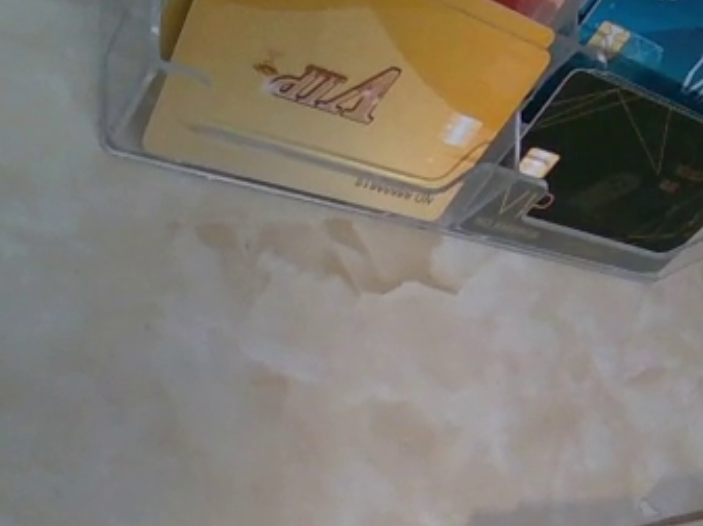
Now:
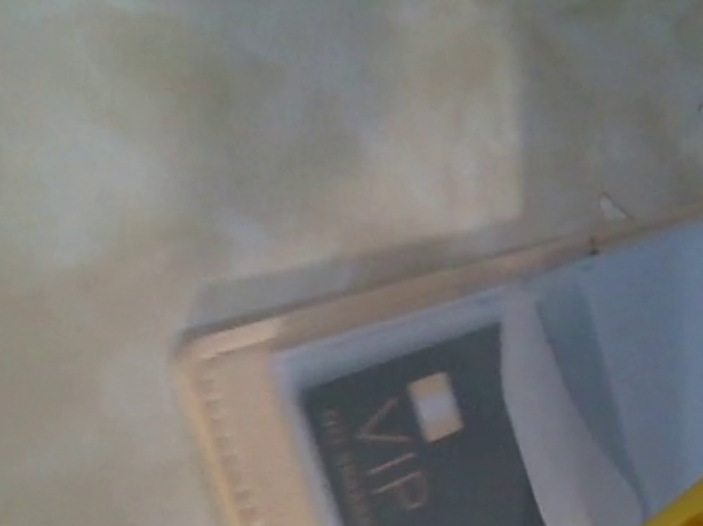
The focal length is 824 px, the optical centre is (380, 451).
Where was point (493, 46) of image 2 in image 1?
[580, 406]
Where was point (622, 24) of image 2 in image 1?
[662, 385]
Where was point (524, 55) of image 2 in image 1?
[599, 410]
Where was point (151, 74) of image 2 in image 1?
[395, 434]
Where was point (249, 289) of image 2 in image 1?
out of view
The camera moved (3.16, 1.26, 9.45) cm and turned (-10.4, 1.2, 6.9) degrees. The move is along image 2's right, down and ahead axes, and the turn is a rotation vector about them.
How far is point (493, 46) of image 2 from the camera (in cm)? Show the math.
Match in image 1: (580, 406)
Lens distortion: small
Corrected for the turn = (580, 406) rotated by (10.4, -1.2, -6.9) degrees = (551, 230)
Shift in y = 230 - 46 = 184 px
Pixels from centre = 230 - 451 = -221 px
Depth = (focal length * move down - pixels from centre * move ahead) / shift = (824 * 1.26 - (-221) * 9.45) / 184 = (1038.24 - (-2088.45)) / 184 = 3126.69 / 184 = 17.0 cm
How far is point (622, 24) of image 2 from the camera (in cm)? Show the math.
Match in image 1: (662, 385)
Lens distortion: small
Corrected for the turn = (662, 385) rotated by (10.4, -1.2, -6.9) degrees = (633, 198)
Shift in y = 198 - 24 = 174 px
Pixels from centre = 198 - 451 = -253 px
Depth = (focal length * move down - pixels from centre * move ahead) / shift = (824 * 1.26 - (-253) * 9.45) / 174 = (1038.24 - (-2390.85)) / 174 = 3429.09 / 174 = 19.7 cm
